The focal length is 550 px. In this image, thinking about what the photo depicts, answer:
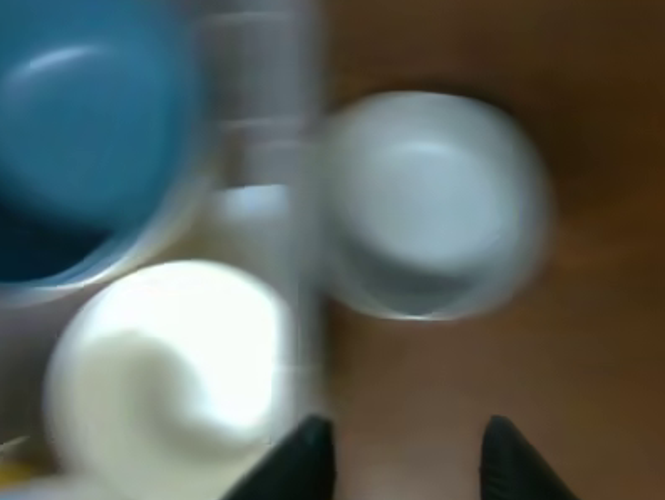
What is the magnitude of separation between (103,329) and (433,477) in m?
0.192

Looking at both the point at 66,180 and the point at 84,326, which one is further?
the point at 66,180

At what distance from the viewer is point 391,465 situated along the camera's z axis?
1.000ft

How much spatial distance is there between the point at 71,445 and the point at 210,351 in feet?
0.276

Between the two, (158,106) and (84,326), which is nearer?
(84,326)

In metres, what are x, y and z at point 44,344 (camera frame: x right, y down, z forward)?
(-0.178, 0.059, 0.361)

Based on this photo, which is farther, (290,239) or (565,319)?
(290,239)

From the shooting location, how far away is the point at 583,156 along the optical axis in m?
0.308

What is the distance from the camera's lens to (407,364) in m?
0.312

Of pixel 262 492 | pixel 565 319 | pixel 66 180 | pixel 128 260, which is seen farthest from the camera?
pixel 66 180

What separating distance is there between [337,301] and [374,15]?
18.3cm

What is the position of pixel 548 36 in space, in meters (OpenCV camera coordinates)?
(0.134, -0.132, 0.324)

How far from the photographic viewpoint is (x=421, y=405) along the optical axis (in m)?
0.307

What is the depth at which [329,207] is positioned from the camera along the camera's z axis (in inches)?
13.19

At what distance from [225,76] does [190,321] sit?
0.522ft

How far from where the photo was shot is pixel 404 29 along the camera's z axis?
34.4 cm

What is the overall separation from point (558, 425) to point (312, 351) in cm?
14.7

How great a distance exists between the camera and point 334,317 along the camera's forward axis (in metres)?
0.324

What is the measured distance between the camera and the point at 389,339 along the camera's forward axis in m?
0.316

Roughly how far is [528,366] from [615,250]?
84 millimetres

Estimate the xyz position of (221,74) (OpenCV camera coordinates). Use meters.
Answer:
(-0.070, -0.113, 0.365)

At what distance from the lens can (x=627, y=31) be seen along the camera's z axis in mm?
314

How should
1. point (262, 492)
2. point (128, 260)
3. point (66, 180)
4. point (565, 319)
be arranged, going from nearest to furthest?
point (262, 492) → point (128, 260) → point (565, 319) → point (66, 180)
